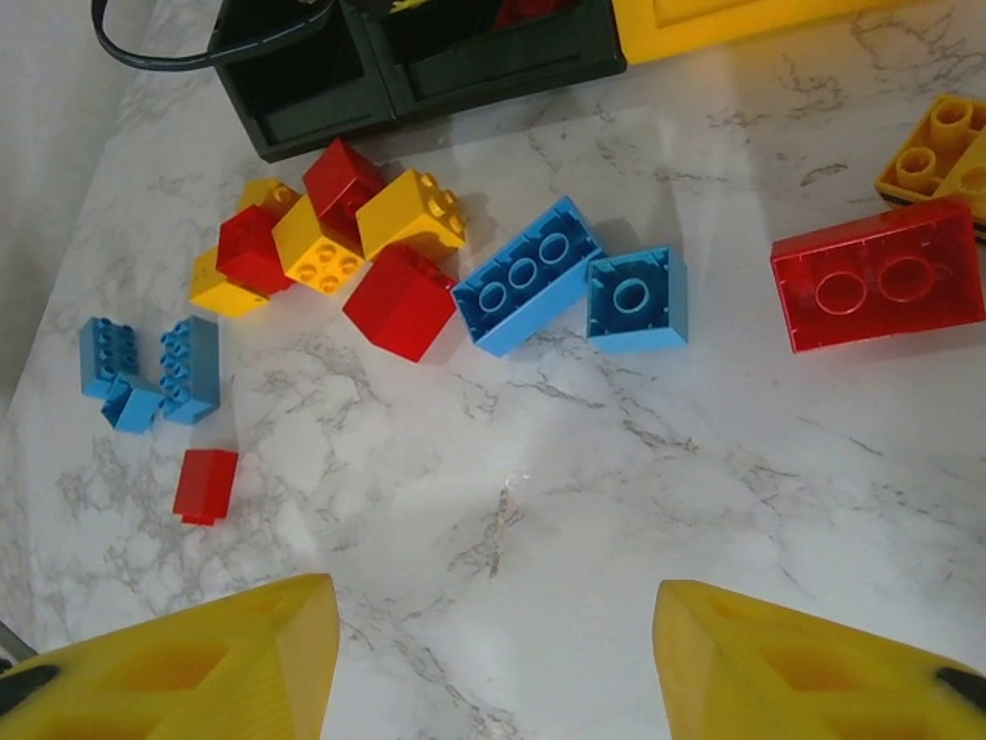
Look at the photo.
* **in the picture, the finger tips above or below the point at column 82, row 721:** above
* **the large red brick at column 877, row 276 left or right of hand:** right
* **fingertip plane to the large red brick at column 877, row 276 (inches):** 3.8
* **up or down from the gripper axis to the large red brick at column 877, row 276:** up
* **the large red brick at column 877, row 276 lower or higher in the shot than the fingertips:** higher
